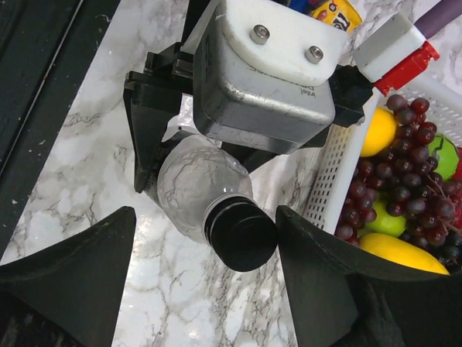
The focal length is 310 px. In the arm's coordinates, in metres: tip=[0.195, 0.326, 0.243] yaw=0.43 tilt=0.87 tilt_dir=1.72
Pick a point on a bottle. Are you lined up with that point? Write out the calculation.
Bottle: at (204, 185)
Spot straight below the gripper: (204, 213)
Gap right in the picture ≈ 0.005 m
Gap up in the picture ≈ 0.013 m
Picture right, in the arm's axes = (cos(yaw), sin(yaw)) = (cos(0.43), sin(0.43)) = (0.909, 0.417)
Picture up, in the arm's axes = (-sin(yaw), cos(yaw)) = (-0.417, 0.909)
Move = gap right × picture right + gap up × picture up = 0.005 × (0.909, 0.417) + 0.013 × (-0.417, 0.909) = (-0.001, 0.014) m
Target = tip + move = (0.195, 0.326) + (-0.001, 0.014) = (0.194, 0.340) m
Length of the move = √((-0.001)² + 0.014²) = 0.014 m
Lined up (within 0.02 m)? 0.014 < 0.02, so yes
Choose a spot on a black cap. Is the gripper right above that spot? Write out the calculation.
Black cap: at (241, 233)
Spot straight below the gripper: (204, 213)
Gap right in the picture ≈ 0.010 m
Gap up in the picture ≈ -0.005 m
Picture right, in the arm's axes = (cos(yaw), sin(yaw)) = (cos(0.43), sin(0.43)) = (0.909, 0.417)
Picture up, in the arm's axes = (-sin(yaw), cos(yaw)) = (-0.417, 0.909)
Move = gap right × picture right + gap up × picture up = 0.010 × (0.909, 0.417) + (-0.005) × (-0.417, 0.909) = (0.011, 0.000) m
Target = tip + move = (0.195, 0.326) + (0.011, 0.000) = (0.206, 0.326) m
Length of the move = √(0.011² + 0.000²) = 0.011 m
Lined up (within 0.02 m)? 0.011 < 0.02, so yes
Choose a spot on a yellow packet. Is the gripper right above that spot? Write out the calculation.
Yellow packet: at (337, 12)
Spot straight below the gripper: (204, 213)
Gap right in the picture ≈ 0.252 m
Gap up in the picture ≈ 0.228 m
Picture right, in the arm's axes = (cos(yaw), sin(yaw)) = (cos(0.43), sin(0.43)) = (0.909, 0.417)
Picture up, in the arm's axes = (-sin(yaw), cos(yaw)) = (-0.417, 0.909)
Move = gap right × picture right + gap up × picture up = 0.252 × (0.909, 0.417) + 0.228 × (-0.417, 0.909) = (0.134, 0.312) m
Target = tip + move = (0.195, 0.326) + (0.134, 0.312) = (0.329, 0.638) m
Length of the move = √(0.134² + 0.312²) = 0.340 m
Lined up (within 0.02 m)? 0.340 ≥ 0.02, so no
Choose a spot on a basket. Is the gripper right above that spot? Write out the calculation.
Basket: at (330, 199)
Spot straight below the gripper: (204, 213)
Gap right in the picture ≈ 0.177 m
Gap up in the picture ≈ -0.016 m (measured parallel to the ground, though from here the point appears above the landing spot)
Picture right, in the arm's axes = (cos(yaw), sin(yaw)) = (cos(0.43), sin(0.43)) = (0.909, 0.417)
Picture up, in the arm's axes = (-sin(yaw), cos(yaw)) = (-0.417, 0.909)
Move = gap right × picture right + gap up × picture up = 0.177 × (0.909, 0.417) + (-0.016) × (-0.417, 0.909) = (0.168, 0.059) m
Target = tip + move = (0.195, 0.326) + (0.168, 0.059) = (0.363, 0.385) m
Length of the move = √(0.168² + 0.059²) = 0.178 m
Lined up (within 0.02 m)? 0.178 ≥ 0.02, so no
